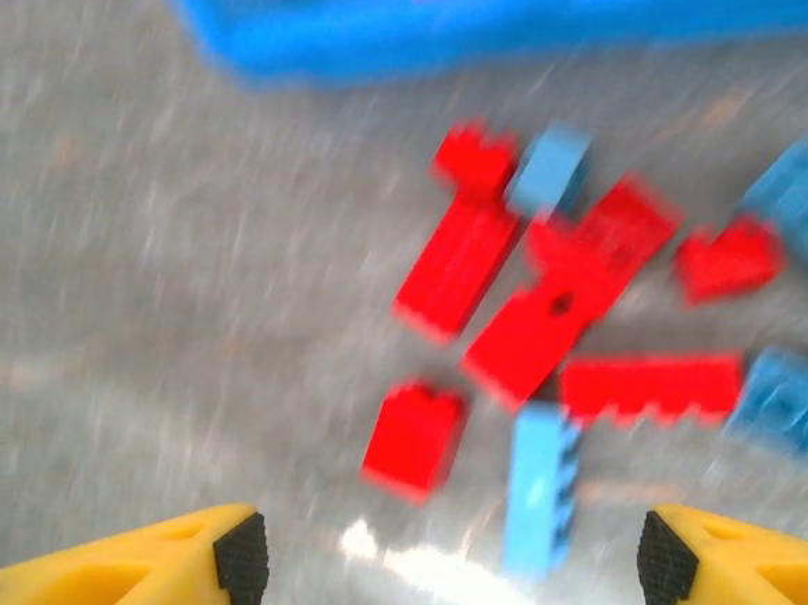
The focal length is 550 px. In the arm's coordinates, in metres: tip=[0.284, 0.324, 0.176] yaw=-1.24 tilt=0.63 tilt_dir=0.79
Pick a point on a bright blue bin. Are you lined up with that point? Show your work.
Bright blue bin: at (338, 39)
Spot straight below the gripper: (550, 443)
Gap right in the picture ≈ -0.084 m
Gap up in the picture ≈ 0.172 m
Picture right, in the arm's axes = (cos(yaw), sin(yaw)) = (cos(-1.24), sin(-1.24)) = (0.325, -0.946)
Picture up, in the arm's axes = (-sin(yaw), cos(yaw)) = (0.946, 0.325)
Move = gap right × picture right + gap up × picture up = -0.084 × (0.325, -0.946) + 0.172 × (0.946, 0.325) = (0.135, 0.135) m
Target = tip + move = (0.284, 0.324) + (0.135, 0.135) = (0.419, 0.459) m
Distance to move = √(0.135² + 0.135²) = 0.191 m
Lined up (within 0.02 m)? 0.191 ≥ 0.02, so no
